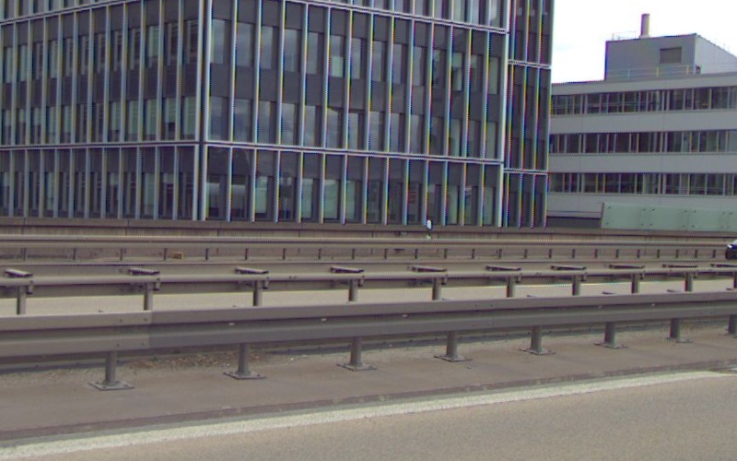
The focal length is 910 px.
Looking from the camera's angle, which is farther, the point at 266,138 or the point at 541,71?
the point at 541,71

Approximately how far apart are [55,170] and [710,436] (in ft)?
179

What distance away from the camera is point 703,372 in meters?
10.1

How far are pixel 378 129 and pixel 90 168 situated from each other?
18.3 m

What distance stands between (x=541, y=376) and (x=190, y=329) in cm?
380

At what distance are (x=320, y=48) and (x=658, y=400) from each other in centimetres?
4841

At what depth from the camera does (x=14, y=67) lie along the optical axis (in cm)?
5877

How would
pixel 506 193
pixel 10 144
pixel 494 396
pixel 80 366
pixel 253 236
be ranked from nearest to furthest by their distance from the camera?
pixel 80 366 < pixel 494 396 < pixel 253 236 < pixel 10 144 < pixel 506 193

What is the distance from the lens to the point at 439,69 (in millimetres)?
61291

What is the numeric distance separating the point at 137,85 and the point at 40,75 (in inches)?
366

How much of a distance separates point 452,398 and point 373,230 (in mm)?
20590

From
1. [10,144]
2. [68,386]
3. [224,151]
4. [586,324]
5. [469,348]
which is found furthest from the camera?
[10,144]

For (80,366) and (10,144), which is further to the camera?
(10,144)

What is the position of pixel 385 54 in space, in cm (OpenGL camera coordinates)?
(89, 1057, -5819)

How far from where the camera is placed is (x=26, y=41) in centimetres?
5784

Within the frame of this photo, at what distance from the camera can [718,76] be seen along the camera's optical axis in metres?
88.1

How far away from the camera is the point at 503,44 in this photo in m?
64.6

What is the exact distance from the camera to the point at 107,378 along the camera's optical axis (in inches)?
281

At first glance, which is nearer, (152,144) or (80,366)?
(80,366)

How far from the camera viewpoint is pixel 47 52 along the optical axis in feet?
189

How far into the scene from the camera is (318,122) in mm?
55241

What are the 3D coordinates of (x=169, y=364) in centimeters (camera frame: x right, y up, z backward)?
(-177, -116, -797)

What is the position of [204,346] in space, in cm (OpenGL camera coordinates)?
(-157, -107, -866)
